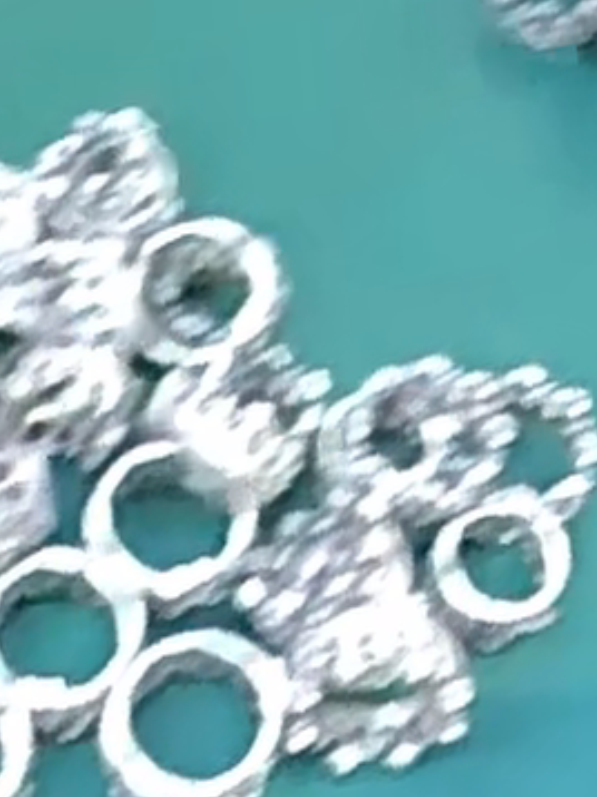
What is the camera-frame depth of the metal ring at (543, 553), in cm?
29.1
